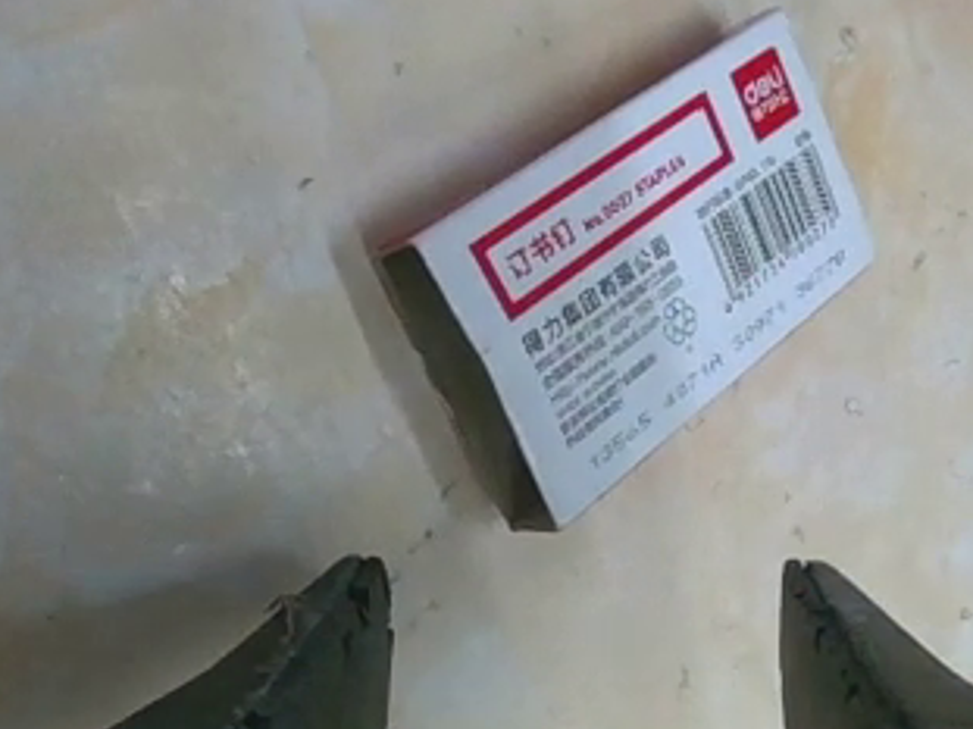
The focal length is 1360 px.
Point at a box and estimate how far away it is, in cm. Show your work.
Location: (630, 270)
Endpoints: (566, 142), (722, 392)
Span in the image = √((722 - 566)² + (392 - 142)²) = 295 px
True span ≈ 3.9 cm
Distance = focal length × true span / span in the image = 1360 × 3.9 / 295 = 18.0 cm
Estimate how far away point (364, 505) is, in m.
0.158
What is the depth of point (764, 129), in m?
0.180
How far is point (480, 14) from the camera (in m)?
0.164
